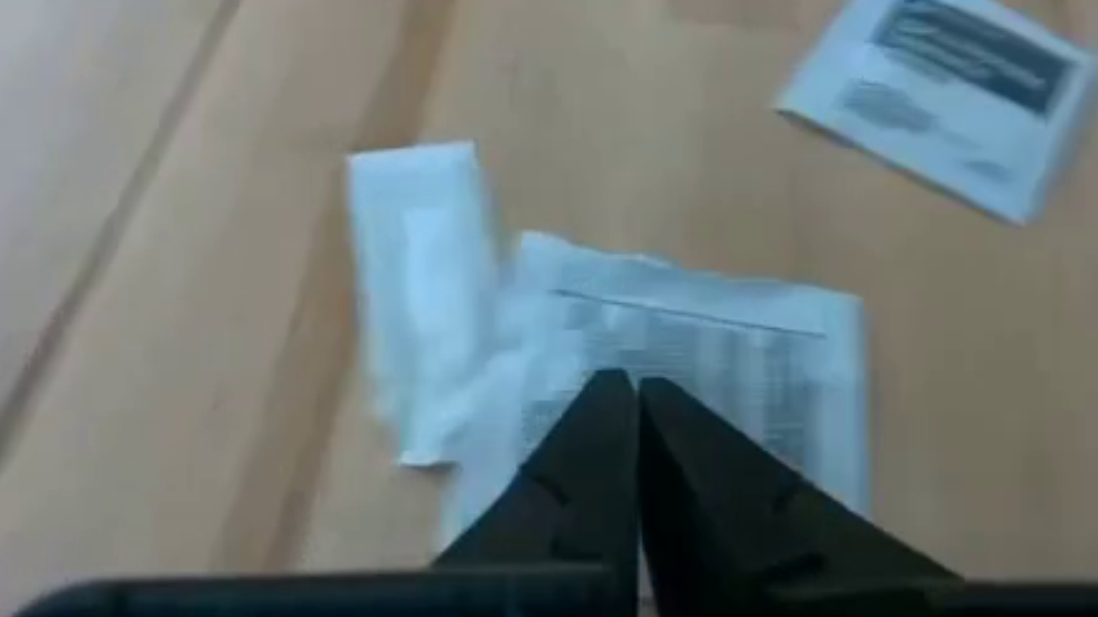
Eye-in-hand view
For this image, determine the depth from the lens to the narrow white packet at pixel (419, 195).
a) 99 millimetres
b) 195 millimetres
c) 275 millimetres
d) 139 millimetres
d)
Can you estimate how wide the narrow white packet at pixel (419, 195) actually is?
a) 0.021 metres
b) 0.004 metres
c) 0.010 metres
a)
